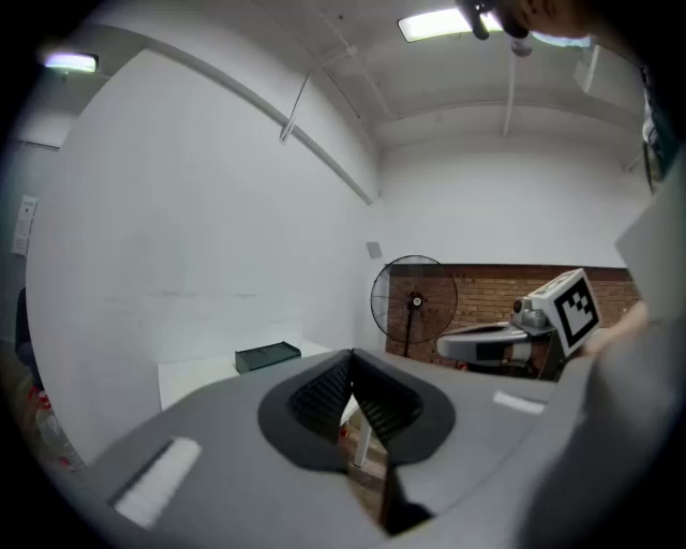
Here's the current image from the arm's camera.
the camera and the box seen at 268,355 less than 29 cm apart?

no

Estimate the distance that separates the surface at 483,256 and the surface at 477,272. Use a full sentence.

Between the surface at 483,256 and the surface at 477,272, the distance is 21 cm.

